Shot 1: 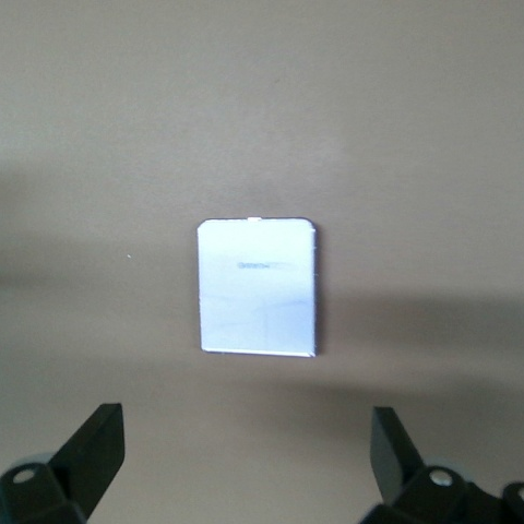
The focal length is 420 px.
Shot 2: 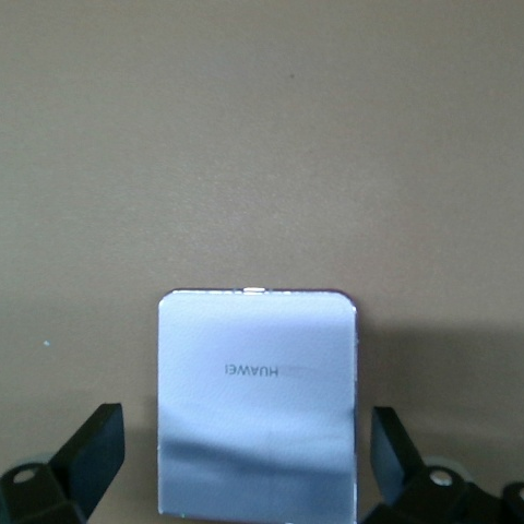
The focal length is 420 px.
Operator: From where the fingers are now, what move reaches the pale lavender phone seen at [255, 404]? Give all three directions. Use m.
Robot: right 0.002 metres; up 0.011 metres; back 0.012 metres
